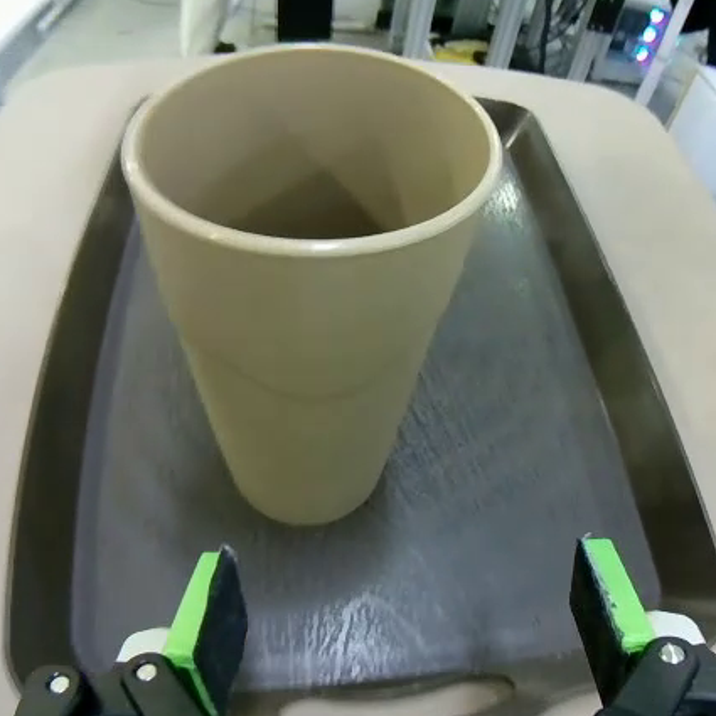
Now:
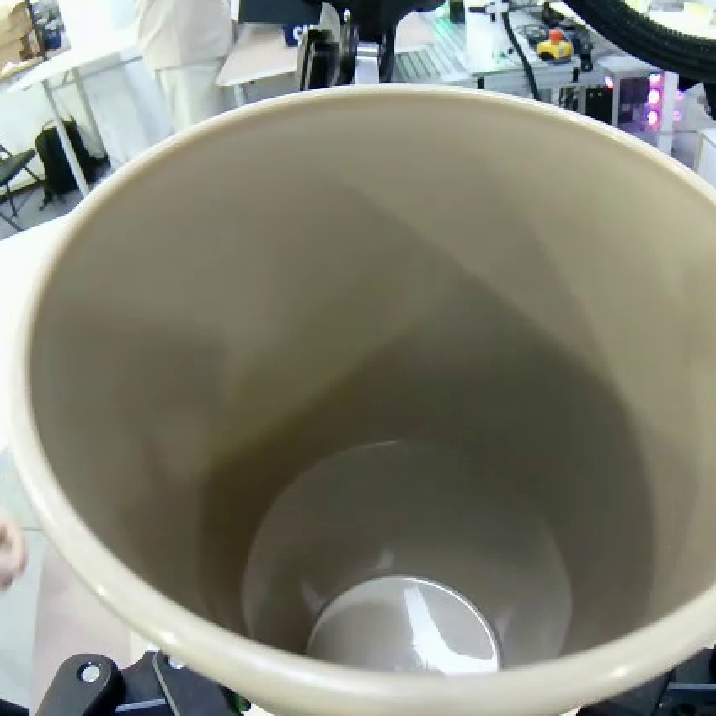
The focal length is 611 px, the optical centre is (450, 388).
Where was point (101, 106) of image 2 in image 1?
out of view
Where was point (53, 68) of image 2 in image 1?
out of view
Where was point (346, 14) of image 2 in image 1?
out of view
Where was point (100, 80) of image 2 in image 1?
out of view
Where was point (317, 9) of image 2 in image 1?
out of view
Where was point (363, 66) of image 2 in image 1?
out of view
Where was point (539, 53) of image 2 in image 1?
out of view
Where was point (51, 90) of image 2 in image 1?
out of view
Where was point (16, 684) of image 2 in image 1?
out of view
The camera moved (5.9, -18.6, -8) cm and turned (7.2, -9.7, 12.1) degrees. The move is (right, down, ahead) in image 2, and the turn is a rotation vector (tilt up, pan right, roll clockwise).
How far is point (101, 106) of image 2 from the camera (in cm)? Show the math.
Match in image 1: out of view, so can't triangulate
Depth by eye ~ 265.5 cm
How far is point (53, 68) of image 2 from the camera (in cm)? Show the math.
Match in image 1: out of view, so can't triangulate
Depth by eye ~ 214.9 cm
